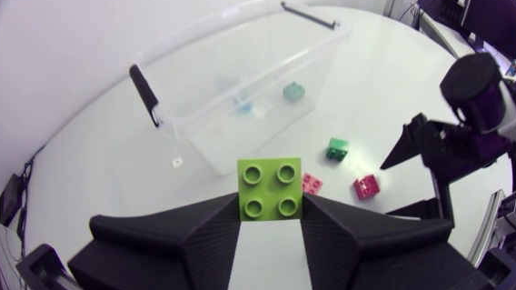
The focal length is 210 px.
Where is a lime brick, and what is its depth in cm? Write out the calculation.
Location: (271, 186)
Edge pixels: (238, 190), (301, 188)
Size in pixels = sqrt((301 - 238)^2 + (190 - 188)^2) = 63 px
True size: about 3.2 cm
Distance = focal length * true size / size in pixels = 210 * 3.2 / 63 = 10.7 cm
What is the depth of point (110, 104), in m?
0.43
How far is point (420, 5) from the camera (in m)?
0.81
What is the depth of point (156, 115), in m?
0.17
